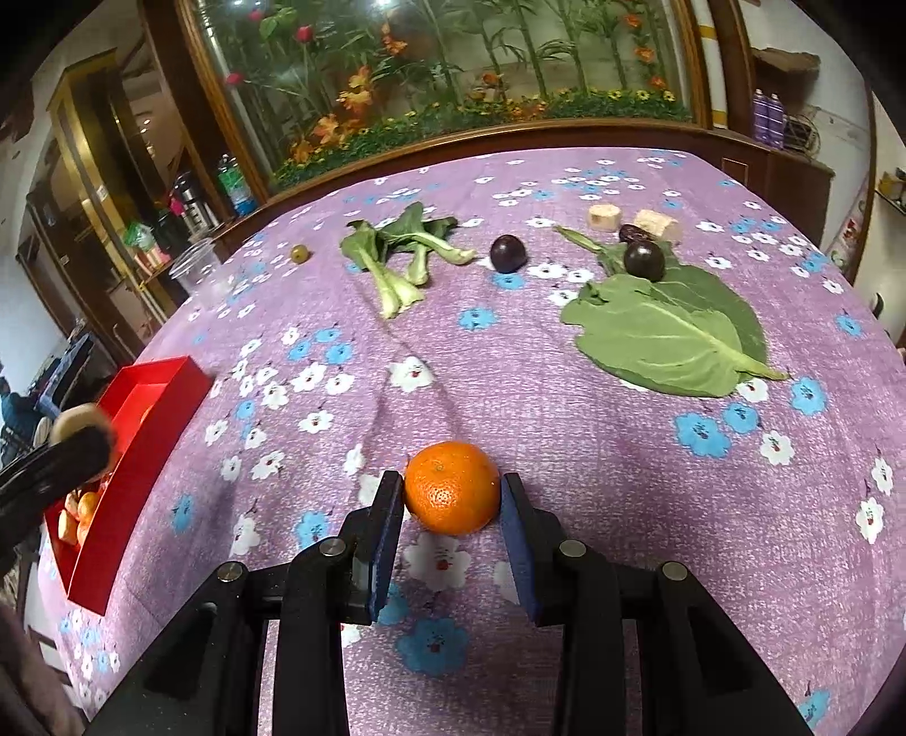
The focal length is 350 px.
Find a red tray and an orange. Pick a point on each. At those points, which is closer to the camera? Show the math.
Red tray: at (168, 405), depth: about 20.7 cm
Orange: at (451, 479), depth: about 10.7 cm
Compare the depths: 10.7 < 20.7
Closer: orange
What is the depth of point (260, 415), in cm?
20.0
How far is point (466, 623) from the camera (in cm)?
9.9
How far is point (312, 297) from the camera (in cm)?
28.9
